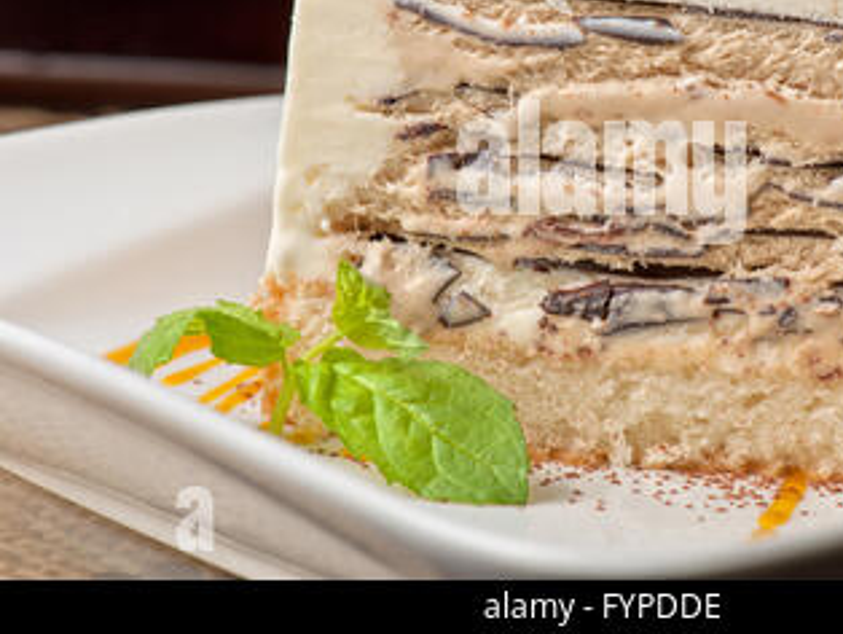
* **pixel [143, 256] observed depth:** 35.8 centimeters
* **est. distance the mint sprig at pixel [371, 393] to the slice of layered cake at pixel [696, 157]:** 5.2 centimeters
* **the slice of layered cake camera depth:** 31.2 centimeters
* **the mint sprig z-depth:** 29.1 centimeters
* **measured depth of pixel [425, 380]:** 29.3 centimeters
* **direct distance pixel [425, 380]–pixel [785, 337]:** 5.0 centimeters
